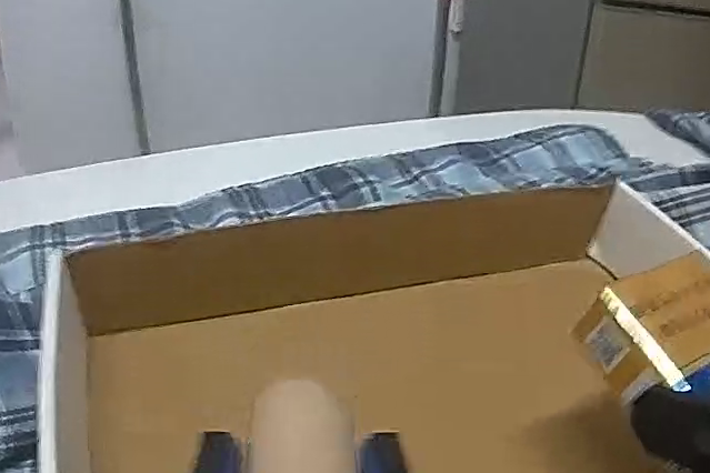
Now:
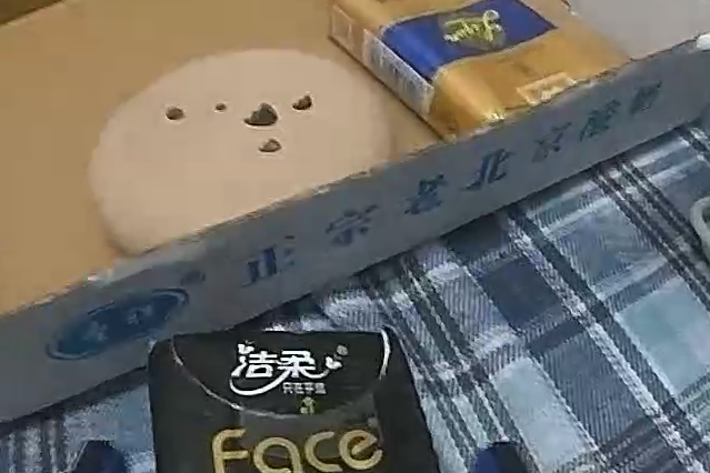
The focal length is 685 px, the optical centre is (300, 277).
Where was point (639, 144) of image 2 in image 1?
out of view
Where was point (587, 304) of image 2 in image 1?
out of view
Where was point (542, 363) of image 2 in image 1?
out of view
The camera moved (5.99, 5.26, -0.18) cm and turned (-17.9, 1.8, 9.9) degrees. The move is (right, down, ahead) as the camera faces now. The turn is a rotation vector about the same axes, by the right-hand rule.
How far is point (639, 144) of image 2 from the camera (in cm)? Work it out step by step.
In image 1: out of view, so can't triangulate
Depth by eye ≈ 18.9 cm
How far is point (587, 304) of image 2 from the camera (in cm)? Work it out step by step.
In image 1: out of view, so can't triangulate
Depth by eye ≈ 15.9 cm
